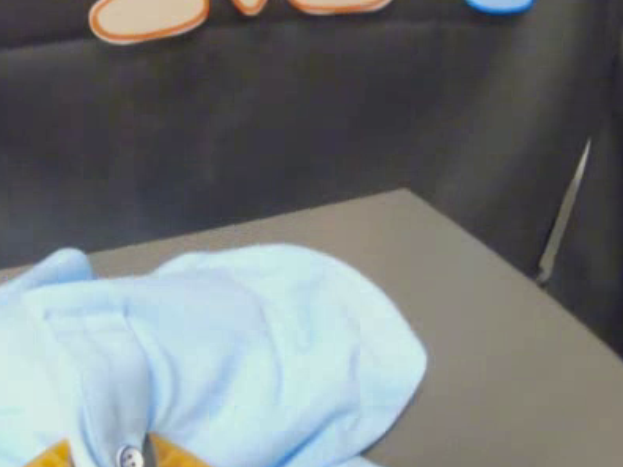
[INFO] the spot at pixel 400,178 compared to the spot at pixel 403,16, nearer: The spot at pixel 403,16
[INFO] farther one between the spot at pixel 537,299 and the spot at pixel 332,74: The spot at pixel 332,74
[INFO] line length the spot at pixel 346,123 to the spot at pixel 400,178: 13 cm
[INFO] the spot at pixel 332,74 to the spot at pixel 170,220 straight line: 26 cm
[INFO] sensor-to-spot at pixel 170,220 distance: 57 cm
